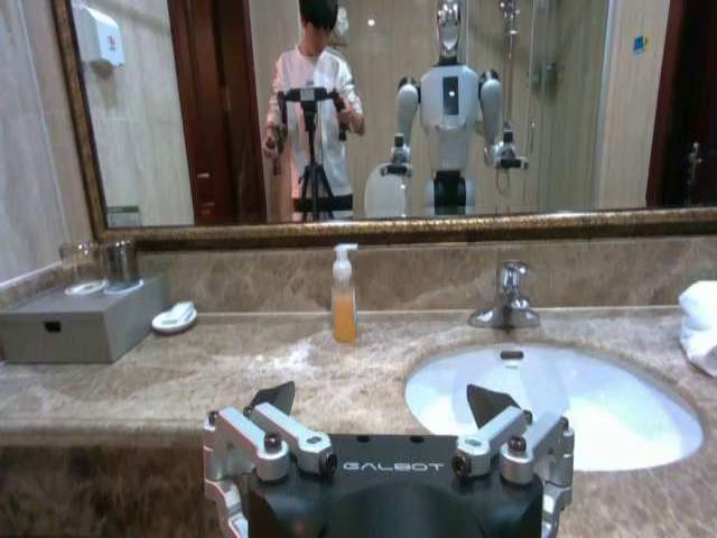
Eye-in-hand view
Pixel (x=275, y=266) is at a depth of 897 mm.
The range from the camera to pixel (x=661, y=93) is 1854 mm.
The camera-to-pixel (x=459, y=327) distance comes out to 833 mm.
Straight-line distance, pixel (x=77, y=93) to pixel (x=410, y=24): 2577 mm.
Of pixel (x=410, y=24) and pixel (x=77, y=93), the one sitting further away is pixel (x=410, y=24).
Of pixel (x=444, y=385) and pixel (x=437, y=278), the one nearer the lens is pixel (x=444, y=385).
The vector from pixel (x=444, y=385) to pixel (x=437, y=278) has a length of 250 mm.
